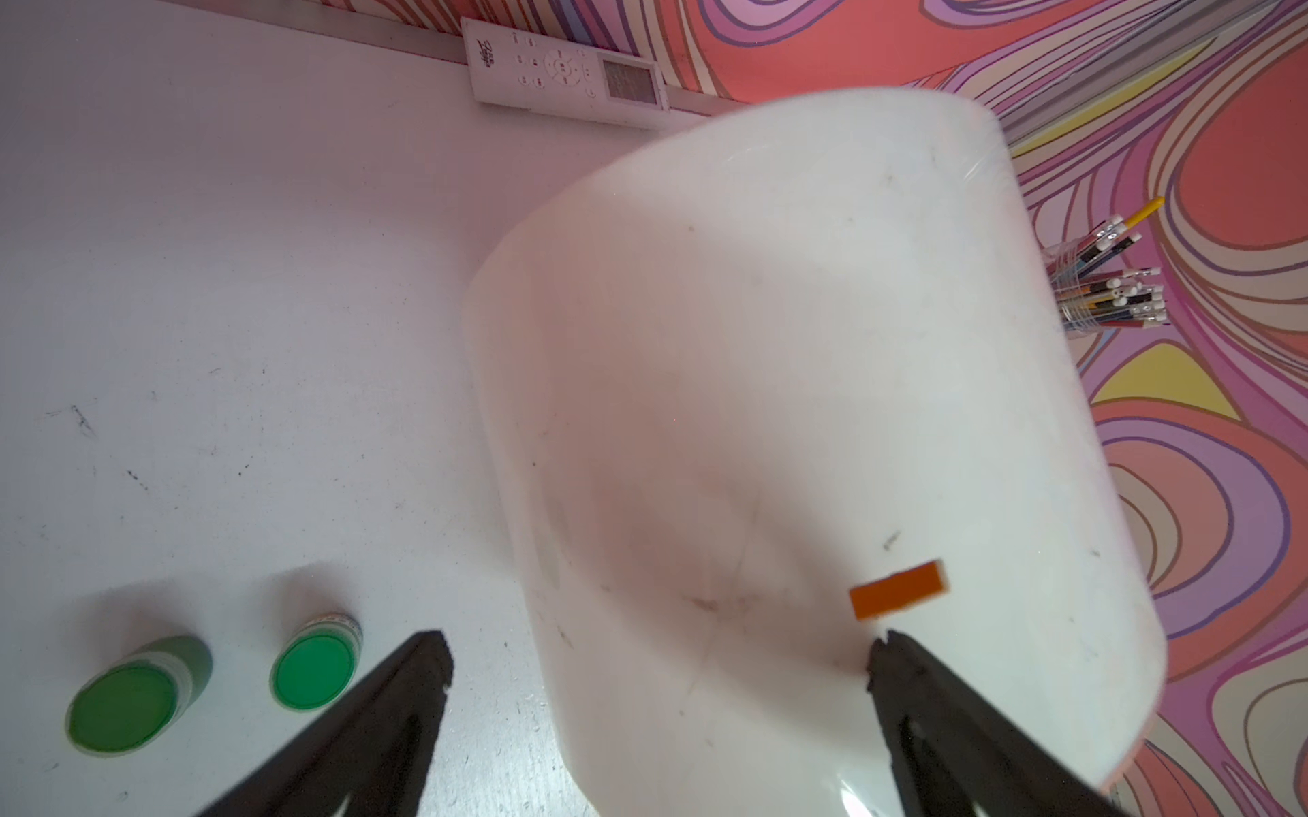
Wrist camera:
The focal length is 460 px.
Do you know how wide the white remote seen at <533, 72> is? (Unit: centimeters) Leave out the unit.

5.6

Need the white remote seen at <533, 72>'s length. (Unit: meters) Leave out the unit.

0.152

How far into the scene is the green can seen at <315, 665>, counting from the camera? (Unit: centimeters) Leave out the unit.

21.3

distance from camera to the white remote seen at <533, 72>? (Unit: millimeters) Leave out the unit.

322

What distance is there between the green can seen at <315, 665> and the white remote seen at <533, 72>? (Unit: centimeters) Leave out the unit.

35.7

